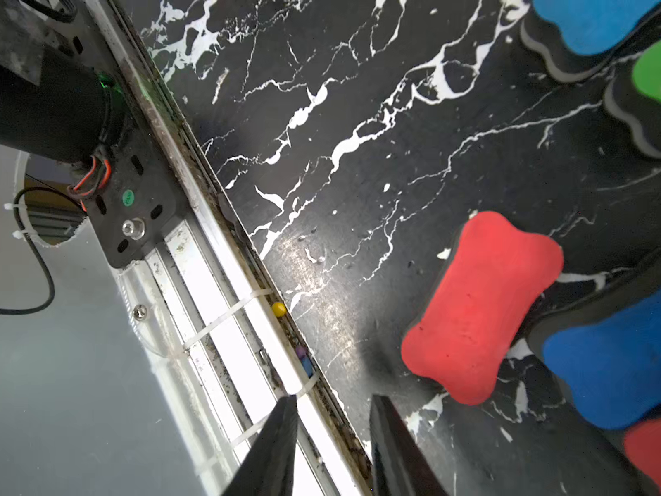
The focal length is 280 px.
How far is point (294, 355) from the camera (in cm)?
15.9
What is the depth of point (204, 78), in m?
0.183
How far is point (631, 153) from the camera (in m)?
0.115
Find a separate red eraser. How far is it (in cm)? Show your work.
Position in the image: (504, 262)
Endpoints: (436, 380), (522, 231)
Size in the image = √((522 - 436)² + (380 - 231)²) = 172 px
Real size ≈ 6.5 cm
Depth = focal length · real size / size in the image = 280 · 6.5 / 172 = 10.6 cm
